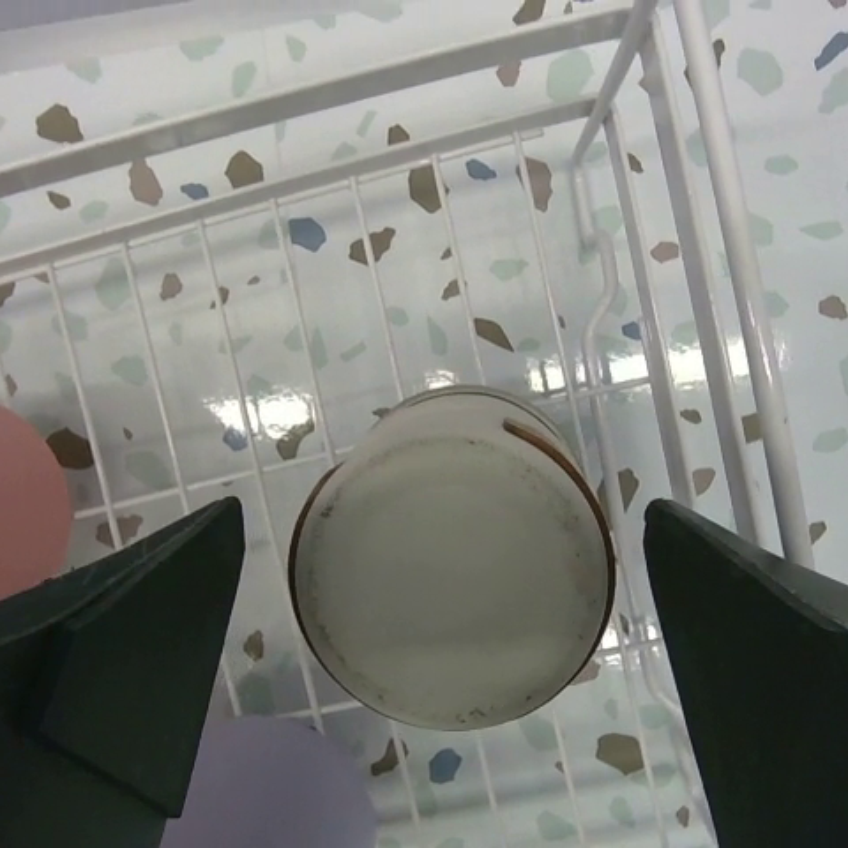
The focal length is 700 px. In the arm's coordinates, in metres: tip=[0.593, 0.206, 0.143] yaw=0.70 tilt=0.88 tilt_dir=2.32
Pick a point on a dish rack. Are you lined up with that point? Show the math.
Dish rack: pixel (624, 787)
Going straight down, the gripper lands at: (441, 518)
Error right in the image ≈ 0.062 m
Error up in the image ≈ -0.123 m
Image right, in the arm's axes = (cos(yaw), sin(yaw)) = (cos(0.70), sin(0.70)) = (0.765, 0.644)
Image up, in the arm's axes = (-sin(yaw), cos(yaw)) = (-0.644, 0.765)
Move = error right × image right + error up × image up = 0.062 × (0.765, 0.644) + (-0.123) × (-0.644, 0.765) = (0.127, -0.054) m
Target = tip + move = (0.593, 0.206) + (0.127, -0.054) = (0.720, 0.152) m
Length of the move = √(0.127² + (-0.054)²) = 0.138 m
Lined up (within 0.02 m)? 0.138 ≥ 0.02, so no
